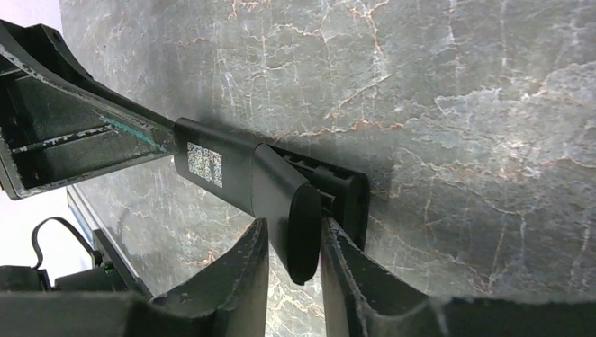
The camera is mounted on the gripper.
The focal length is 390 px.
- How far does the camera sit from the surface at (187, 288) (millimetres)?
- Close to 81 millimetres.
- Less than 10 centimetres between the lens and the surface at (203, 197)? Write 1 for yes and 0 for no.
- 0
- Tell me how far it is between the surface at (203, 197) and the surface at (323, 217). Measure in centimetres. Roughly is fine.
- Looks like 14 centimetres.
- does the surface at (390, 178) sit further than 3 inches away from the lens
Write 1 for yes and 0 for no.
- 1
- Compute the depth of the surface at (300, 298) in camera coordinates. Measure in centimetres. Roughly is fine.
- I'd estimate 19 centimetres.
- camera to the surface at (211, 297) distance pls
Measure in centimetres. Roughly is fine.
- The camera is 8 centimetres from the surface at (211, 297).
